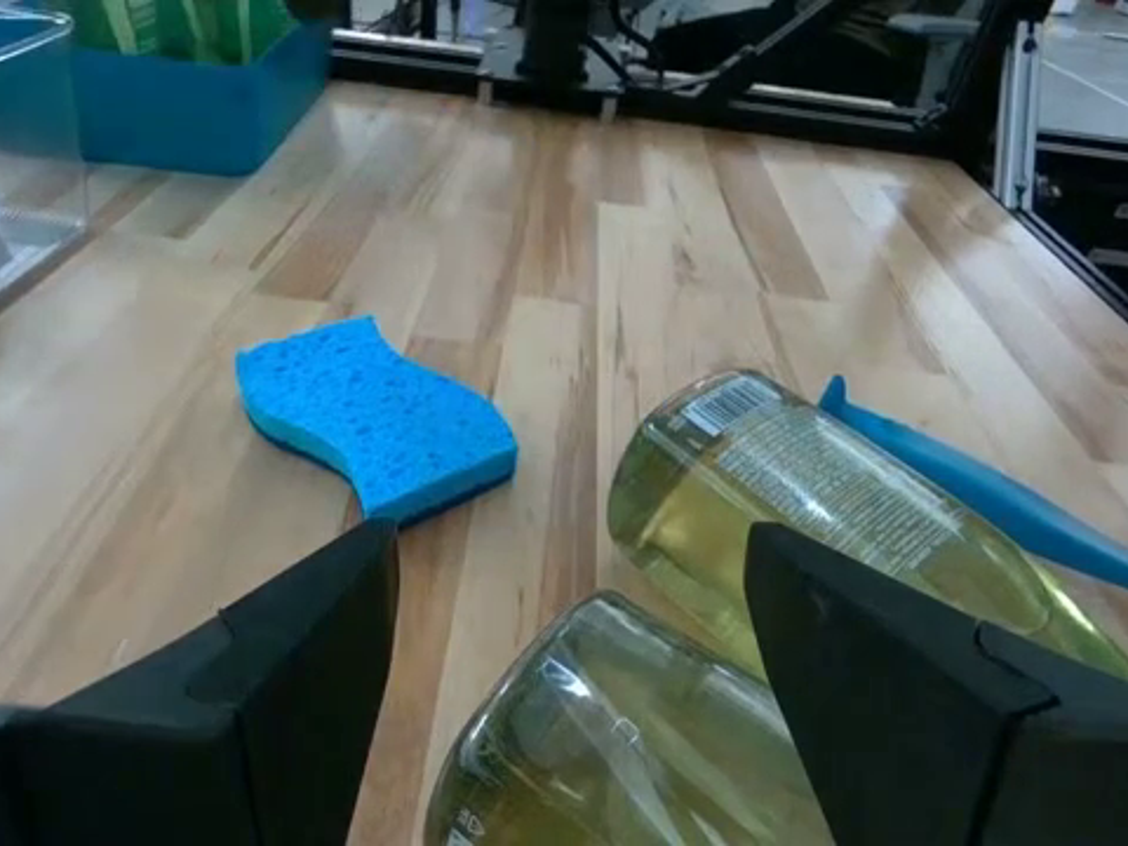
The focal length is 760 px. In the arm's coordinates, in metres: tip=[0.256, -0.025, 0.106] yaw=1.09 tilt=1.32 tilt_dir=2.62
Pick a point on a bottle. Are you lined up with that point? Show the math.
Bottle: at (739, 459)
Where the gripper would land if it went straight down: (537, 772)
Gap right in the image ≈ 0.057 m
Gap up in the image ≈ 0.091 m
Image right, in the arm's axes = (cos(yaw), sin(yaw)) = (cos(1.09), sin(1.09)) = (0.462, 0.887)
Image up, in the arm's axes = (-sin(yaw), cos(yaw)) = (-0.887, 0.462)
Move = gap right × image right + gap up × image up = 0.057 × (0.462, 0.887) + 0.091 × (-0.887, 0.462) = (-0.054, 0.093) m
Target = tip + move = (0.256, -0.025) + (-0.054, 0.093) = (0.202, 0.068) m
Length of the move = √((-0.054)² + 0.093²) = 0.108 m
Lined up (within 0.02 m)? 0.108 ≥ 0.02, so no
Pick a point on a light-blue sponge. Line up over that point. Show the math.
Light-blue sponge: at (341, 400)
Where the gripper would land if it went straight down: (537, 772)
Gap right in the image ≈ -0.067 m
Gap up in the image ≈ 0.168 m
Image right, in the arm's axes = (cos(yaw), sin(yaw)) = (cos(1.09), sin(1.09)) = (0.462, 0.887)
Image up, in the arm's axes = (-sin(yaw), cos(yaw)) = (-0.887, 0.462)
Move = gap right × image right + gap up × image up = -0.067 × (0.462, 0.887) + 0.168 × (-0.887, 0.462) = (-0.180, 0.018) m
Target = tip + move = (0.256, -0.025) + (-0.180, 0.018) = (0.076, -0.007) m
Length of the move = √((-0.180)² + 0.018²) = 0.181 m
Lined up before moving (within 0.02 m)? 0.181 ≥ 0.02, so no
